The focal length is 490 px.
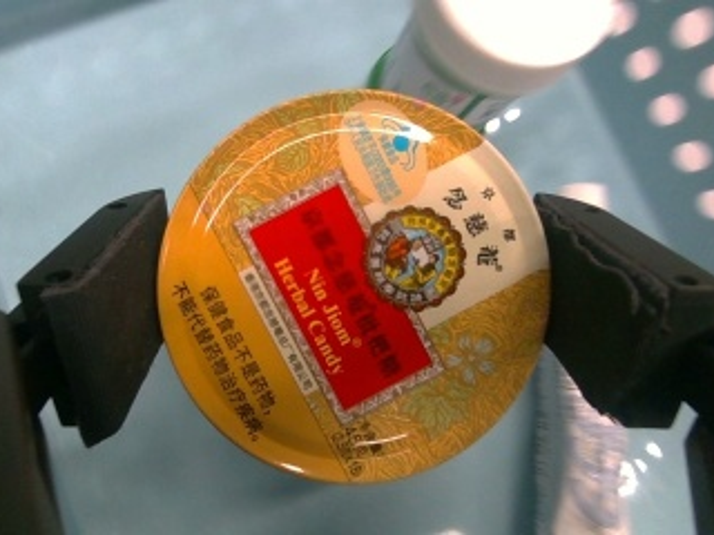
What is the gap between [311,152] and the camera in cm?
7.9

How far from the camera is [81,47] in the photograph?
0.139m

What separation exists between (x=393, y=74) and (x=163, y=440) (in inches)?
4.60

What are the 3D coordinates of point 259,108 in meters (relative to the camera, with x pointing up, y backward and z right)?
(0.048, -0.144, -0.030)

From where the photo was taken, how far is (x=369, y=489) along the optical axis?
136 mm

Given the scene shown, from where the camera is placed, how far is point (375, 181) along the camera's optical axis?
3.14 inches

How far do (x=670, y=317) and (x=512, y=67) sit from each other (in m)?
0.059

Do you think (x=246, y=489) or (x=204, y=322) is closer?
(x=204, y=322)

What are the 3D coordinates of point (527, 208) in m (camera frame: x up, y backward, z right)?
(0.010, -0.084, 0.029)

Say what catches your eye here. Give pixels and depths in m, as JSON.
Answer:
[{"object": "white-capped bottle", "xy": [498, 36], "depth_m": 0.098}, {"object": "round yellow-gold candy tin", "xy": [355, 281], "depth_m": 0.079}]

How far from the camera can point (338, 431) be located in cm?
7.8

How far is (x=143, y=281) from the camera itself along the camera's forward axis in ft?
0.266

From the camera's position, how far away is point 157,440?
4.98 inches

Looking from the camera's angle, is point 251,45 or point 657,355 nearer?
point 657,355

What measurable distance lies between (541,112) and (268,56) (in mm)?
89

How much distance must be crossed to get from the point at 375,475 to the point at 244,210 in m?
0.048

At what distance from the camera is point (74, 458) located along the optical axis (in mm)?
122
